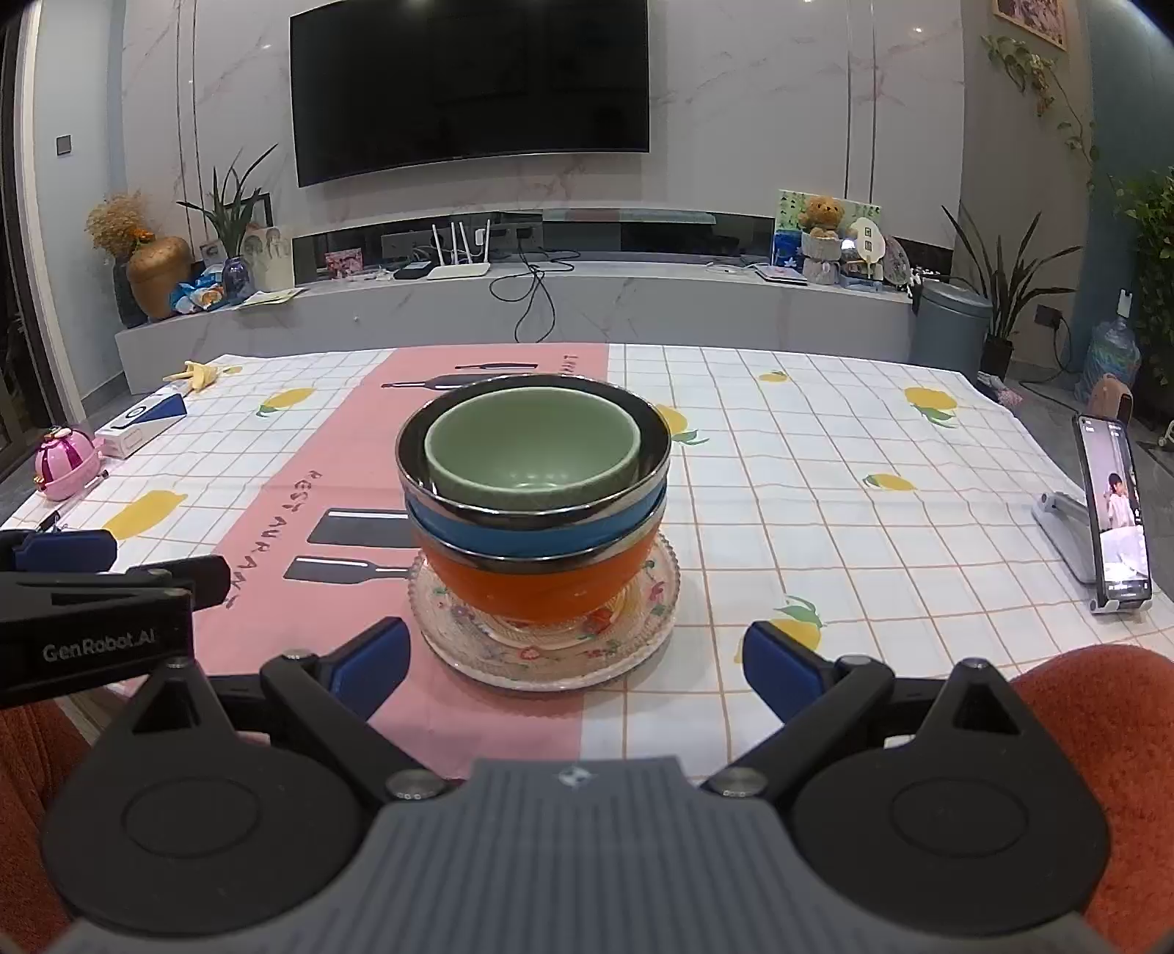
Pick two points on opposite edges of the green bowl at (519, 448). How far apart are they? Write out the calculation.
Real size ≈ 9.5 cm
Edge pixels: (424, 449), (638, 449)
Apparent size = 638 − 424 = 214 px
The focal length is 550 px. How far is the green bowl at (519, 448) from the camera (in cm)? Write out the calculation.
Depth = focal length × real size ÷ apparent size = 550 × 9.5 ÷ 214 = 24.4 cm
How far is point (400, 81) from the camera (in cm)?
132.2
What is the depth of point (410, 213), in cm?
166.8
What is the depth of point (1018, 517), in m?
0.365
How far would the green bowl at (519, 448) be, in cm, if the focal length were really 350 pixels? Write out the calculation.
Depth = focal length × real size ÷ apparent size = 350 × 9.5 ÷ 214 = 15.5 cm
